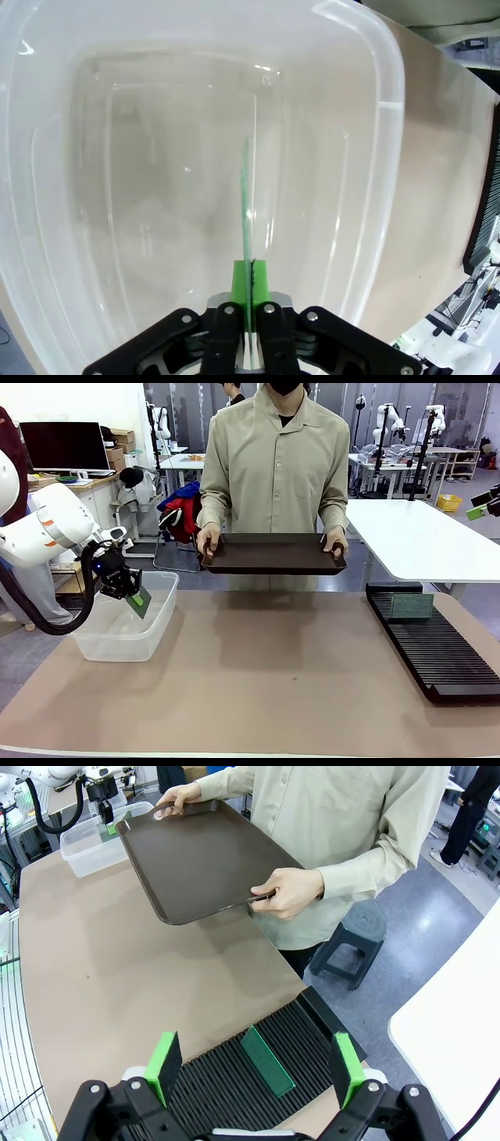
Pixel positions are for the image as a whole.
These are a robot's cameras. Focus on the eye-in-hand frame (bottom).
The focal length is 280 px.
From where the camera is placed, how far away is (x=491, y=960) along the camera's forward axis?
0.68 meters

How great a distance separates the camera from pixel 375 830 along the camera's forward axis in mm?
497

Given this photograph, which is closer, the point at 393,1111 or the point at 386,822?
the point at 393,1111

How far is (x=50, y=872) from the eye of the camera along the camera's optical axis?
0.74m

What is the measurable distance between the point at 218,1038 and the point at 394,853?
1.622 feet

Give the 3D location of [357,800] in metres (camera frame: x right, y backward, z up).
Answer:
(0.201, -0.436, 0.300)

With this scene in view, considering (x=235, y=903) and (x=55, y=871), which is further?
(x=55, y=871)

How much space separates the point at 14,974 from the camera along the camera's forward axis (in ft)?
2.19

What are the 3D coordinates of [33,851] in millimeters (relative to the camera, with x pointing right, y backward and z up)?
(-1851, -1749, 930)

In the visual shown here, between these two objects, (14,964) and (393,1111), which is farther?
(14,964)

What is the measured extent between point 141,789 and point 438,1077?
367.4 cm

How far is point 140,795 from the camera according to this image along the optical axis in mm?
2711

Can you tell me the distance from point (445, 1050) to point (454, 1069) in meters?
0.05

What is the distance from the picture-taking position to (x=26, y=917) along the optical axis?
0.63m

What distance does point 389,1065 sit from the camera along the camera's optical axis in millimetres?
1328

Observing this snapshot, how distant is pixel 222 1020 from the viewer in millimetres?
536

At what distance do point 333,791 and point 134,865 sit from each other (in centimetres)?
41.0
